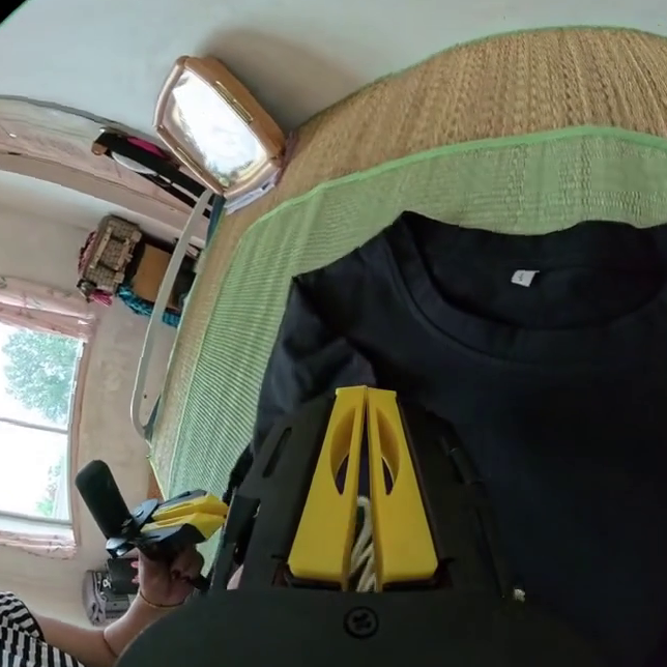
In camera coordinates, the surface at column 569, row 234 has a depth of 0.143 metres.
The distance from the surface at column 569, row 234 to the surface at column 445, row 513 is 0.183 metres.
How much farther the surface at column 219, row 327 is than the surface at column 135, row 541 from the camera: 0.353 metres.
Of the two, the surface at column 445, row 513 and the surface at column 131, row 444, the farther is the surface at column 131, row 444.
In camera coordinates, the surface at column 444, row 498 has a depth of 0.063 metres.
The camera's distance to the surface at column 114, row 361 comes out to 2.323 metres.
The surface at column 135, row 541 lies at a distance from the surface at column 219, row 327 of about 0.409 metres.
